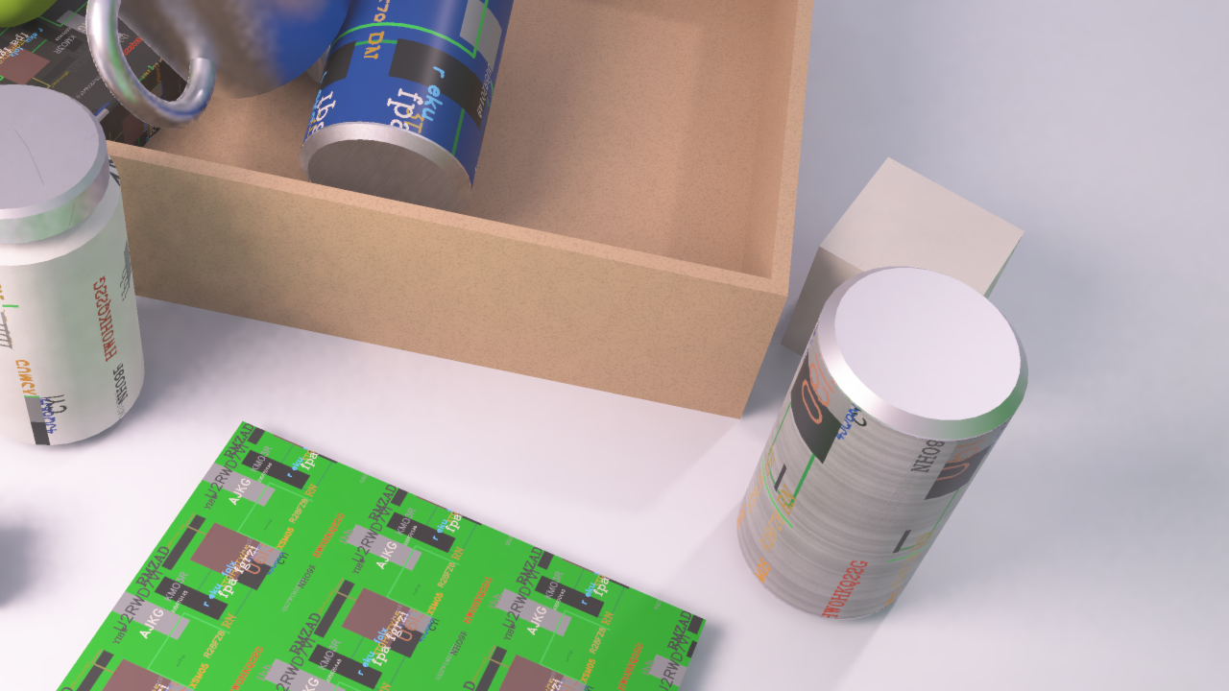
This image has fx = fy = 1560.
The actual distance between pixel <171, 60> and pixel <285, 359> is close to 119 mm.
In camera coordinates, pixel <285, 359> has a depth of 581 mm.
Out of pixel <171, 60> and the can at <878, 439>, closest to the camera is the can at <878, 439>.
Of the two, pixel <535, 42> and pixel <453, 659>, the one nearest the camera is pixel <453, 659>.
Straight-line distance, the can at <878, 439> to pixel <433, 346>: 194 mm.
